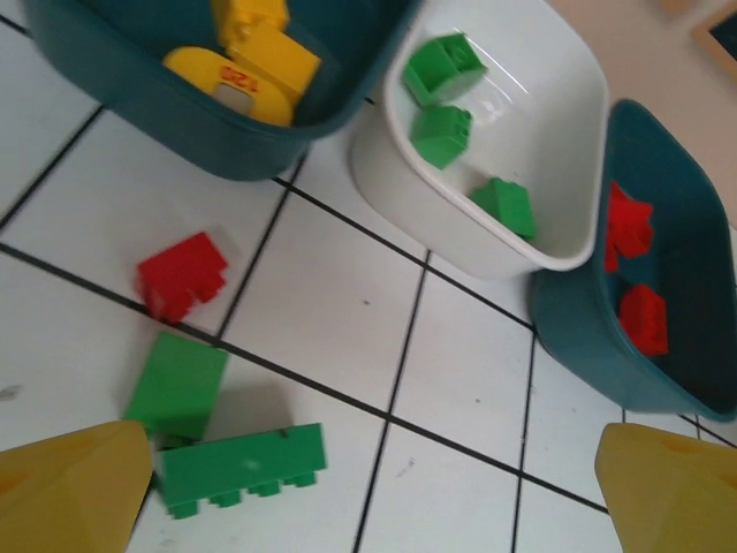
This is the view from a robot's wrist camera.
1. Compared with the spot now at the image centre, does the white container at [538, 106] slip out of the picture earlier or later when the camera turns right?
later
2. Someone sees this photo reflected in a mirror. Which half, left or right, should they look at to find the part of the white container at [538, 106]?
left
3. Suppose the green lego at [175, 394] moved straight down the image without any sideways drift. Would it end up in the left half of the frame?
yes
4. If a lamp at the camera lit two equally pale objects, which would get less light, the small green plastic brick at [443, 69] or the green lego at [175, 394]?
the small green plastic brick
